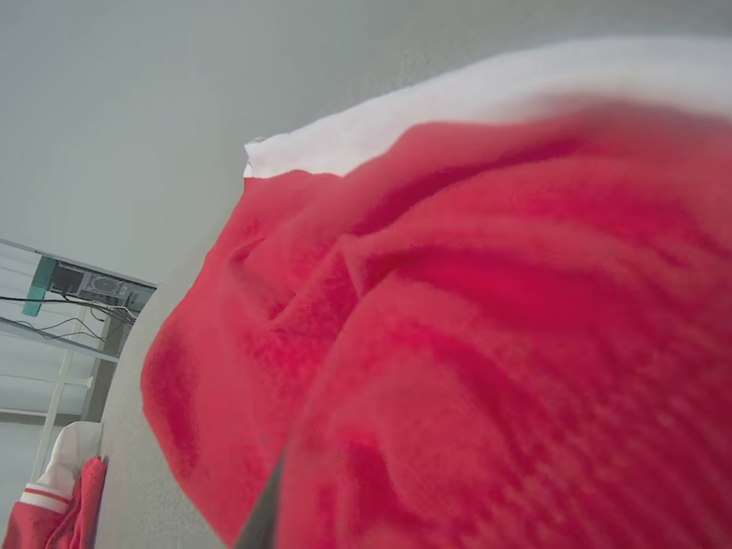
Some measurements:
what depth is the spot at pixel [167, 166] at 66.2 cm
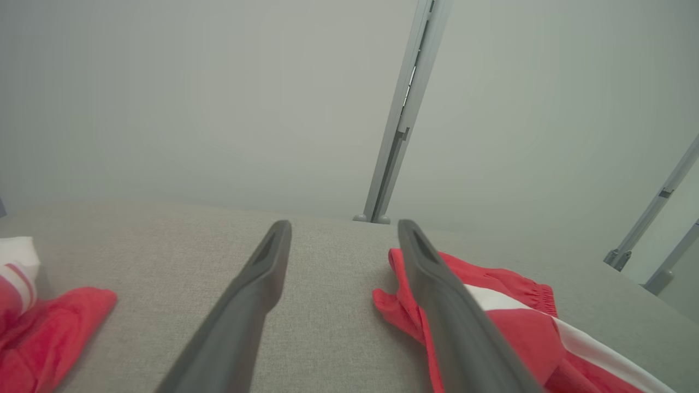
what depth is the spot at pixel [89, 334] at 18.6 cm
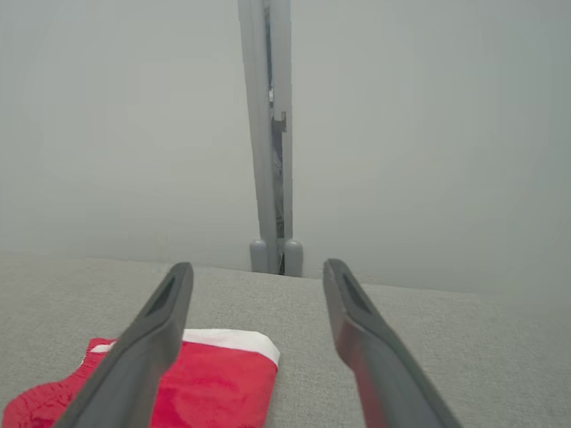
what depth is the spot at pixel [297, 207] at 63.5 cm
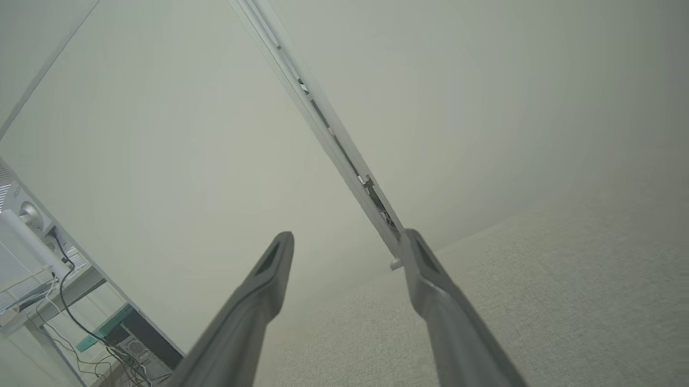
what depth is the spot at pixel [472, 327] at 6.8 cm
